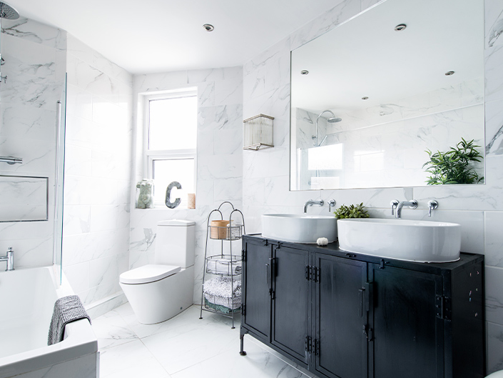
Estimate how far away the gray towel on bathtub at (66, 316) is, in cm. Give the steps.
Edges: (47, 343), (89, 315)
True span ≈ 24.4 cm
Span in the image = √((89 - 47)² + (343 - 315)²) = 50 px
Focal length ≈ 280 px
Distance = focal length × true span / span in the image = 280 × 24.4 / 50 = 136.6 cm
